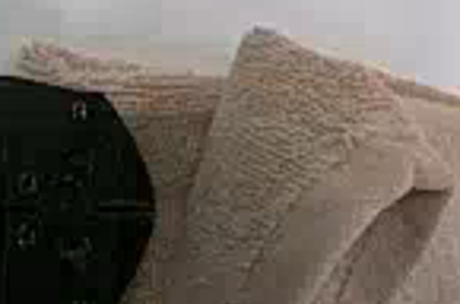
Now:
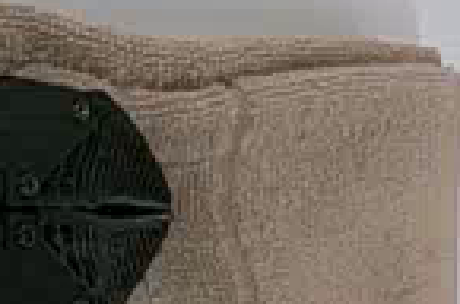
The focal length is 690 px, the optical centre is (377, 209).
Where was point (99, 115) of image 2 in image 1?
on the gripper
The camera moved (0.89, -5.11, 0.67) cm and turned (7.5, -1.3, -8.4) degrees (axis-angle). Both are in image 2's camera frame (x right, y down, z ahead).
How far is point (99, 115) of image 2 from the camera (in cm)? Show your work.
In image 1: it moves with the camera, so can't triangulate
Depth by eye ≈ 15.7 cm
